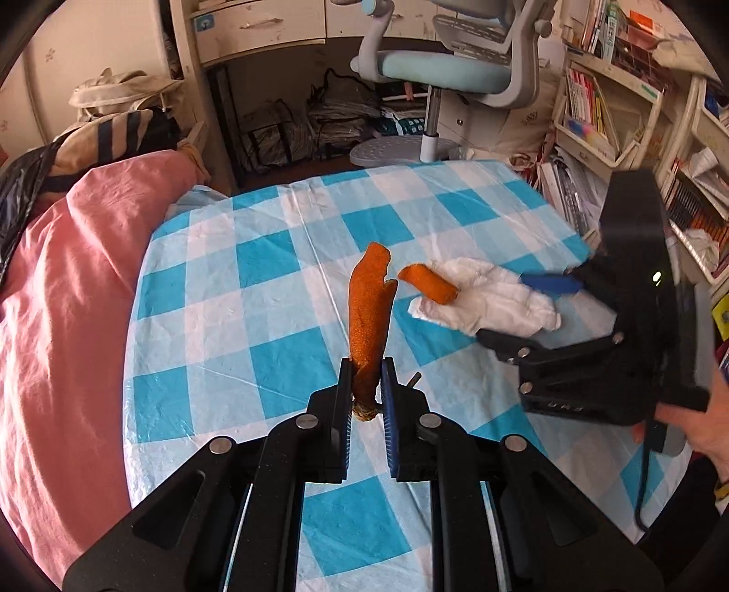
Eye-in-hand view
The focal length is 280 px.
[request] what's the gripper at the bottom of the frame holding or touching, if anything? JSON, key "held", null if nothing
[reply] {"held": "long orange peel-like piece"}
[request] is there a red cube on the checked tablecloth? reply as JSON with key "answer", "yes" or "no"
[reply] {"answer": "no"}
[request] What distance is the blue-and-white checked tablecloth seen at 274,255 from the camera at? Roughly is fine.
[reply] Somewhere near 24 cm.
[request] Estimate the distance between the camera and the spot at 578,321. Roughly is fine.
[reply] Its depth is about 20 cm.
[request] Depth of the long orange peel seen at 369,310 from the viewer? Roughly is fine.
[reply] Approximately 13 cm.
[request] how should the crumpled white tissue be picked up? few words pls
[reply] pinch lightly, avoid tearing it
